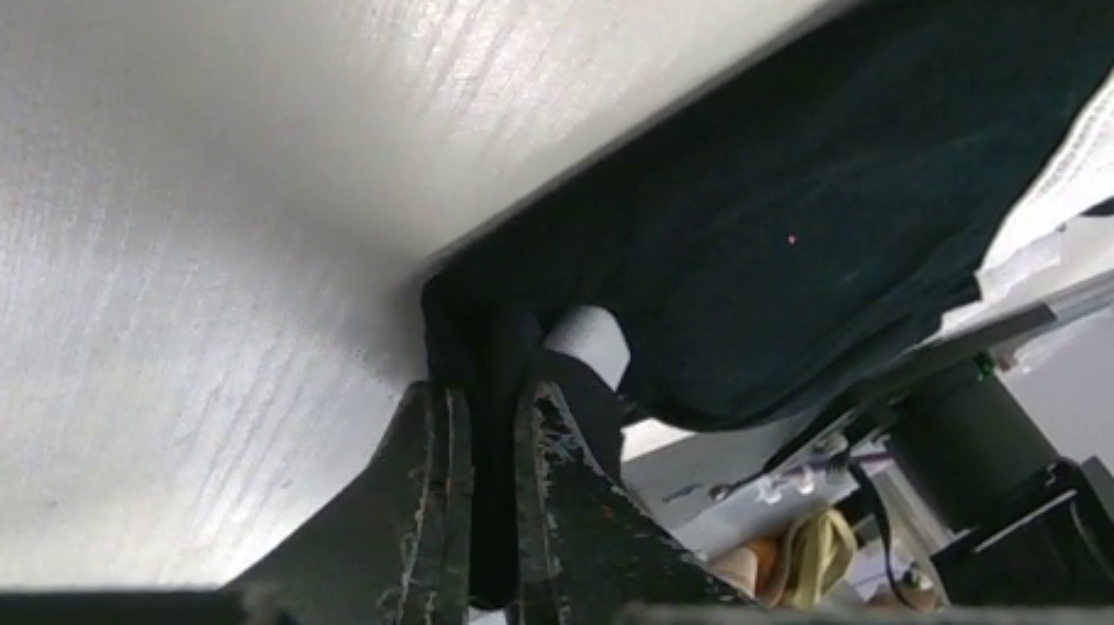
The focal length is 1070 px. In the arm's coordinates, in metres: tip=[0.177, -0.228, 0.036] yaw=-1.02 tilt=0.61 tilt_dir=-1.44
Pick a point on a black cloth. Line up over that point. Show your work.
Black cloth: at (773, 235)
Going straight down, the gripper lands at: (462, 345)
Offset right in the image ≈ 0.052 m
Offset up in the image ≈ -0.007 m (measured in the arm's xy plane; from this camera angle, the point appears above the landing spot)
Image right, in the arm's axes = (cos(yaw), sin(yaw)) = (cos(-1.02), sin(-1.02)) = (0.523, -0.852)
Image up, in the arm's axes = (-sin(yaw), cos(yaw)) = (0.852, 0.523)
Move = offset right · image right + offset up · image up = 0.052 · (0.523, -0.852) + (-0.007) · (0.852, 0.523) = (0.021, -0.048) m
New position = tip + move = (0.177, -0.228) + (0.021, -0.048) = (0.198, -0.276) m
Length of the move = √(0.021² + (-0.048)²) = 0.052 m
Already lined up (within 0.02 m)? 0.052 ≥ 0.02, so no
